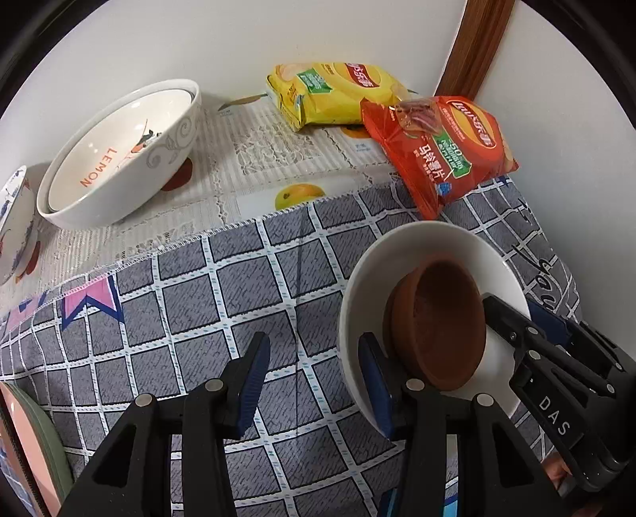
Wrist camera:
Question: How far does the yellow chip bag at pixel (x=334, y=95) sit from the red chip bag at pixel (x=441, y=146), in cm?
Answer: About 11.6 cm

Question: The brown clay dish at pixel (x=437, y=322) — depth, in cm?
Answer: About 12.3 cm

Question: When you look at this photo, can you tell me which of the two, the yellow chip bag at pixel (x=334, y=95) or the grey checked tablecloth at pixel (x=238, y=278), is positioned farther away from the camera that took it?
Answer: The yellow chip bag

Question: Depth to the red chip bag at pixel (x=441, y=146), please. Report lengths in cm.
Answer: About 16.2 cm

Question: How far into the scene is pixel (x=267, y=206), counting from the camera, in cm?
Answer: About 17.6 cm

